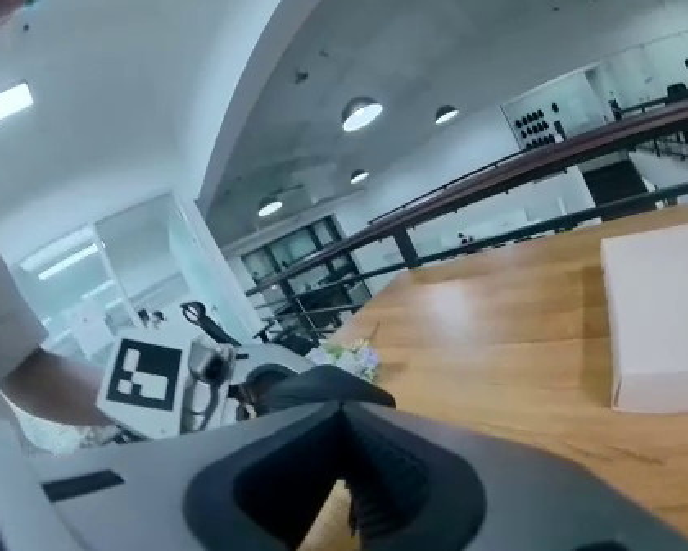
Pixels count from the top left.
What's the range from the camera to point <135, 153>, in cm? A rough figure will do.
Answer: approximately 197 cm
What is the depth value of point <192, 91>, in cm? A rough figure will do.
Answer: approximately 157 cm
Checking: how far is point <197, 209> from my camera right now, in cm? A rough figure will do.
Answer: approximately 242 cm
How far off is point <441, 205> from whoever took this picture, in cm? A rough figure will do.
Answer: approximately 90 cm
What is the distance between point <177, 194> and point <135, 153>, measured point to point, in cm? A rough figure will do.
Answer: approximately 65 cm
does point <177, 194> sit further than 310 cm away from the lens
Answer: no
